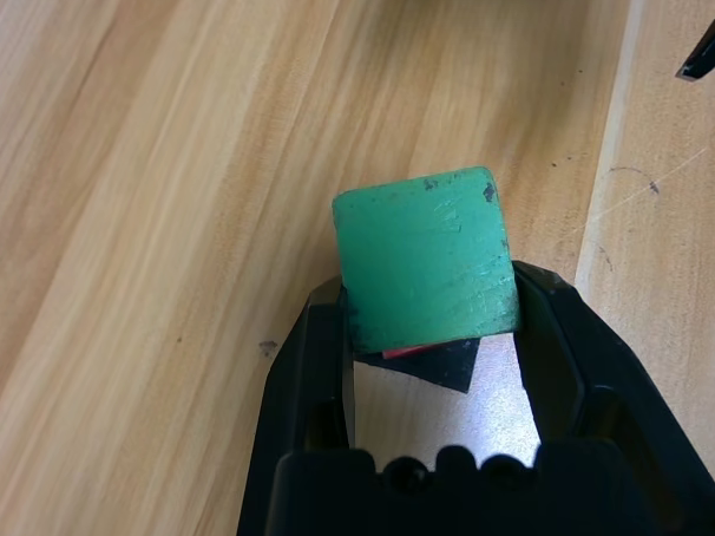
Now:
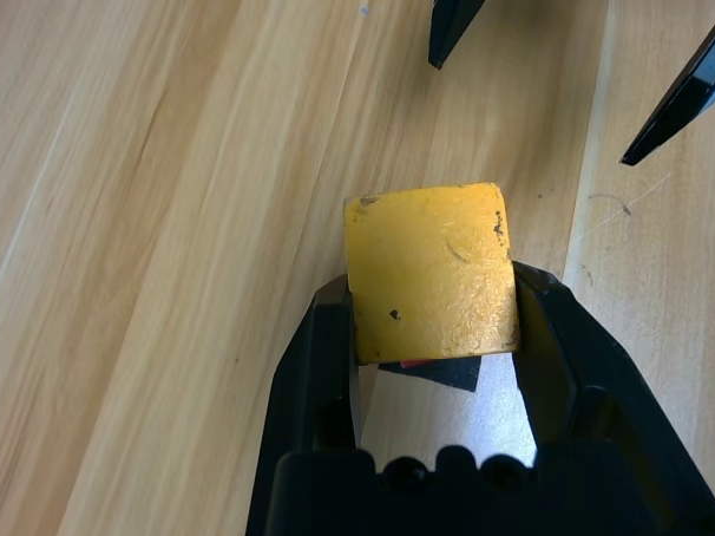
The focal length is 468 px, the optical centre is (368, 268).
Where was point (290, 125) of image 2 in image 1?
[264, 66]
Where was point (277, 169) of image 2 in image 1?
[245, 116]
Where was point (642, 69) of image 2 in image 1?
[676, 28]
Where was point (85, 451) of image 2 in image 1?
out of view
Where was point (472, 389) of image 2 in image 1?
[464, 388]
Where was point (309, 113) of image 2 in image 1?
[287, 54]
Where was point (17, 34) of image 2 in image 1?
out of view
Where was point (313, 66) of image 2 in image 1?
[295, 1]
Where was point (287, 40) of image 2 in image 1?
out of view
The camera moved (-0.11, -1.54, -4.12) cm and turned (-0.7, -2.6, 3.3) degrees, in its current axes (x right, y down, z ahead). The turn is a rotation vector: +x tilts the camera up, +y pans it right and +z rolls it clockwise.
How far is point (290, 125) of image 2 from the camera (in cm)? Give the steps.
Match in image 1: (264, 66)
Lens distortion: small
Without the rotation = (264, 66) rotated by (0.7, 2.6, -3.3) degrees = (274, 67)
Disparity in y = 67 − 125 = -58 px
Pixels from centre = 67 − 268 = -201 px
Depth = (focal length × move down − pixels from centre × move ahead) ÷ disparity = (468 × (-1.54) − (-201) × (-4.12)) ÷ (-58) = (-720.72 − 828.12) ÷ (-58) = -1548.84 ÷ (-58) = 26.7 cm
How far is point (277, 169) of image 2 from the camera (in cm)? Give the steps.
Match in image 1: (245, 116)
Lens distortion: small
Without the rotation = (245, 116) rotated by (0.7, 2.6, -3.3) degrees = (258, 118)
Disparity in y = 118 − 169 = -51 px
Pixels from centre = 118 − 268 = -150 px
Depth = (focal length × move down − pixels from centre × move ahead) ÷ disparity = (468 × (-1.54) − (-150) × (-4.12)) ÷ (-51) = (-720.72 − 618) ÷ (-51) = -1338.72 ÷ (-51) = 26.2 cm
